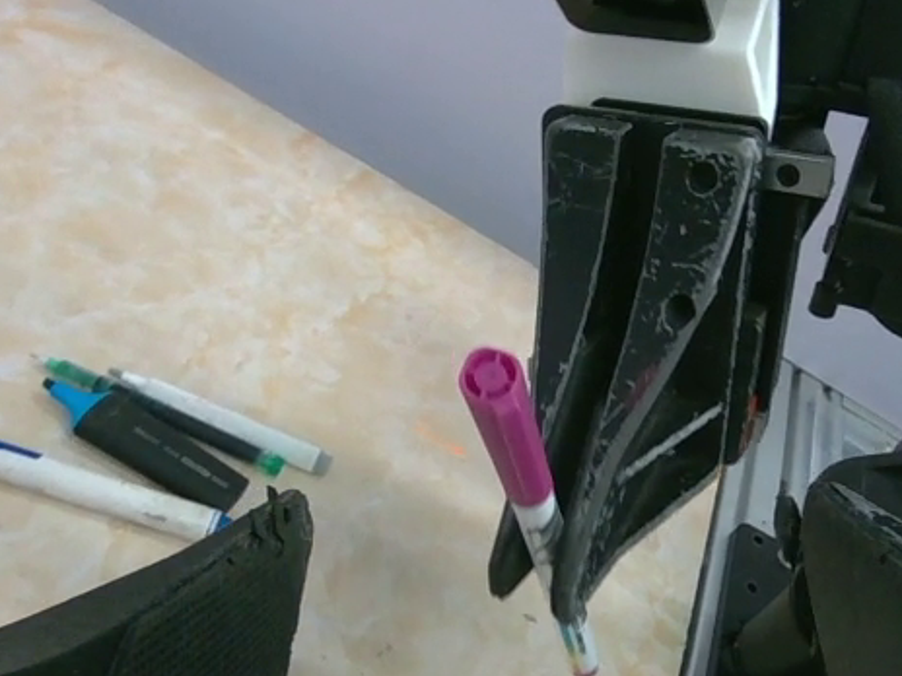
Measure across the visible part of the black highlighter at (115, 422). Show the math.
Physical size ≈ 10.1 cm
Opposite edges: (46, 378), (236, 499)
Size in the image = sqrt((236 - 46)^2 + (499 - 378)^2) = 225 px
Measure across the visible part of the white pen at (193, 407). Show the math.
Physical size ≈ 11.1 cm
Opposite edges: (109, 371), (326, 465)
Size in the image = sqrt((326 - 109)^2 + (465 - 371)^2) = 236 px
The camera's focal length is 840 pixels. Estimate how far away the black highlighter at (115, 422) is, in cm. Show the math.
Depth = focal length * physical size / size in the image = 840 * 10.1 / 225 = 37.7 cm
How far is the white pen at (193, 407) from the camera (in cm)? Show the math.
Depth = focal length * physical size / size in the image = 840 * 11.1 / 236 = 39.5 cm
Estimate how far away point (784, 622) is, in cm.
41.0
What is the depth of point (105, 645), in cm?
8.1
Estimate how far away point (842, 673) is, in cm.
13.0
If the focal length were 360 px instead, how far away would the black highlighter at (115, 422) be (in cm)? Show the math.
Depth = focal length * physical size / size in the image = 360 * 10.1 / 225 = 16.2 cm
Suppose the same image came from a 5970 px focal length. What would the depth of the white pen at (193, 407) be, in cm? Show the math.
Depth = focal length * physical size / size in the image = 5970 * 11.1 / 236 = 280.8 cm
